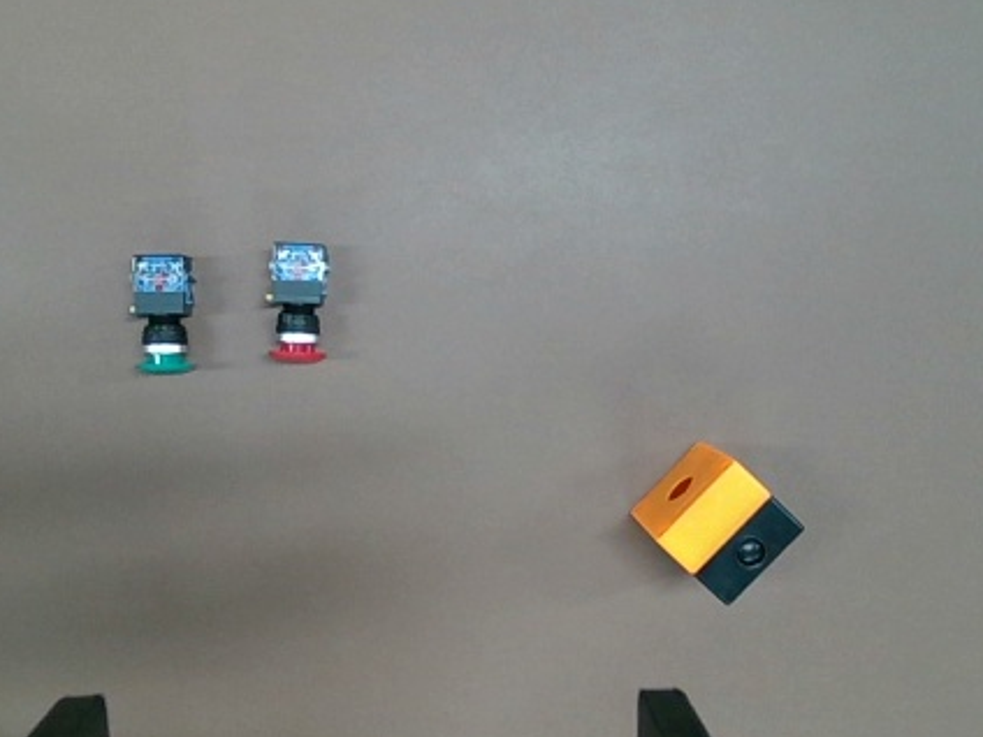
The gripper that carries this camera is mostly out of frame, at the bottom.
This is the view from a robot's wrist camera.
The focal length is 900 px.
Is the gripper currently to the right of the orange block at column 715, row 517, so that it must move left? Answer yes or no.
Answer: No
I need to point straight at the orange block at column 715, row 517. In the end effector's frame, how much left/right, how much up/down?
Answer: You'd move 19.3 centimeters to the right and 7.3 centimeters down.
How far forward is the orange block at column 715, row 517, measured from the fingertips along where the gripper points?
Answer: 39.6 centimeters along the approach axis.
